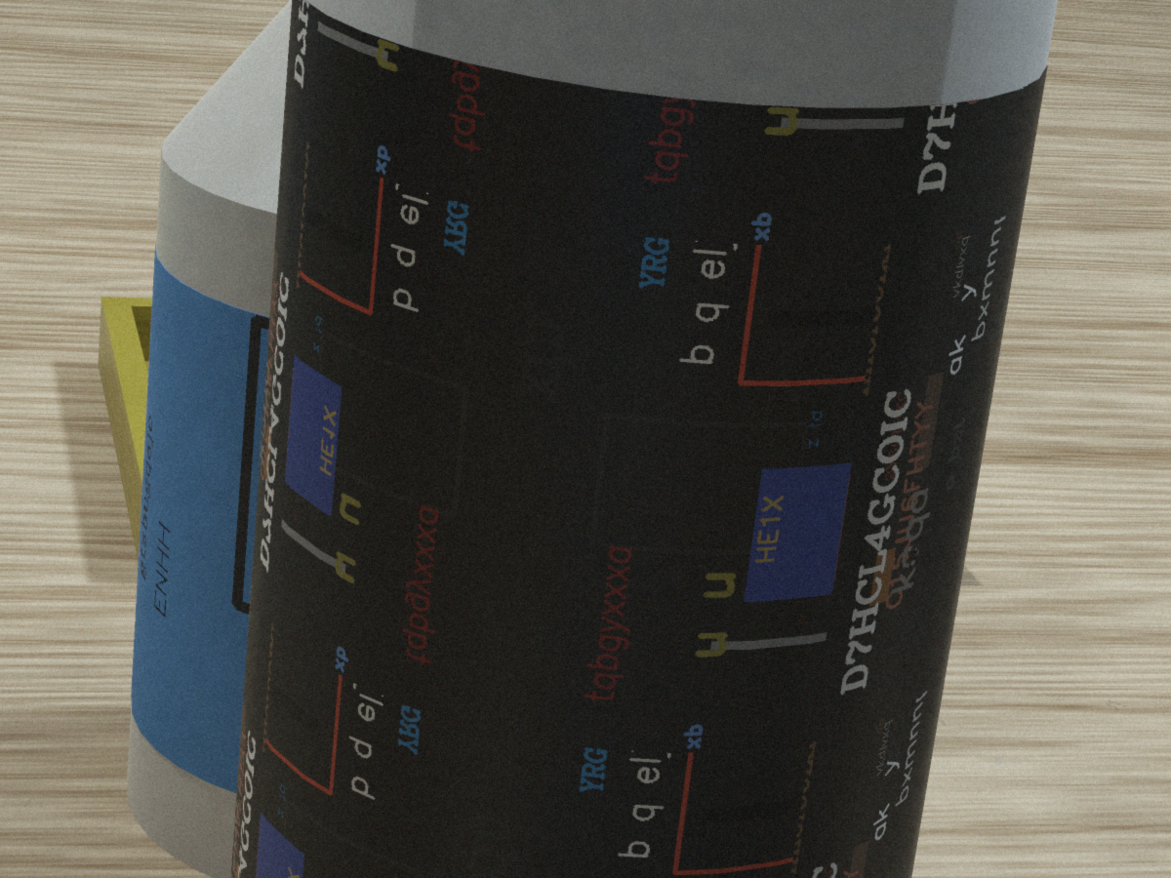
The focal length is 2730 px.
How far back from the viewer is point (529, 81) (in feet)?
0.80

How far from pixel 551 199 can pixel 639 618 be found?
0.135 ft

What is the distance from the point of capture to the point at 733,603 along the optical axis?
0.849 feet

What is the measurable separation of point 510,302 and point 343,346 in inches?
0.83

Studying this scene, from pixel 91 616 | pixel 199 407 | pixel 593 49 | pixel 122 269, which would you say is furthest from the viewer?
pixel 122 269

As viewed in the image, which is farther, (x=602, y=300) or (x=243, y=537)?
(x=243, y=537)

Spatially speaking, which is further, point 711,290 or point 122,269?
point 122,269

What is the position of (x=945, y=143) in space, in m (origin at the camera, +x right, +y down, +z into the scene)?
(0.033, -0.027, 0.251)

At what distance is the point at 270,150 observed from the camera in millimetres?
369

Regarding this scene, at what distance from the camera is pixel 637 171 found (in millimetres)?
243

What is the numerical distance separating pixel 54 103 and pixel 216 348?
1.508 ft

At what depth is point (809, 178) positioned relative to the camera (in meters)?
0.24

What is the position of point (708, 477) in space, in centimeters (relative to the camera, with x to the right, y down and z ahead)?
(1.1, 0.4, 25.3)

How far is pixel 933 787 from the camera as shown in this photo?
453mm

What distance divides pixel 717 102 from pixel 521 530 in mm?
45

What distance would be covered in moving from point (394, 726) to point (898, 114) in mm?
77

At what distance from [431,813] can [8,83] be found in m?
0.60

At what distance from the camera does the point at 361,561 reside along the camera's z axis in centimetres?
26.6

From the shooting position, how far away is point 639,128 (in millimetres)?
241

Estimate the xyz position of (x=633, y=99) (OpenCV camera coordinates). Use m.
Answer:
(0.004, -0.030, 0.241)

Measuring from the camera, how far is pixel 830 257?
0.25 m

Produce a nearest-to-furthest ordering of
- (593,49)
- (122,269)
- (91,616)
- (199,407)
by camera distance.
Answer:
(593,49), (199,407), (91,616), (122,269)

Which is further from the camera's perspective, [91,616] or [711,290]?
[91,616]
